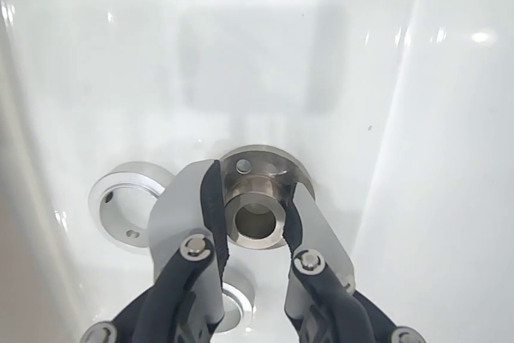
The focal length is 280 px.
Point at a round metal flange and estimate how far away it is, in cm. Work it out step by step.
Pixel: (260, 178)
Opposite edges: (264, 145), (274, 248)
Size in pixels = √((274 − 264)² + (248 − 145)²) = 103 px
True size ≈ 4.8 cm
Depth = focal length × true size / size in pixels = 280 × 4.8 / 103 = 13.0 cm
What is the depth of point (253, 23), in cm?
11.3
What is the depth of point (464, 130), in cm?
12.3
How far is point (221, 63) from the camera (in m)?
0.120
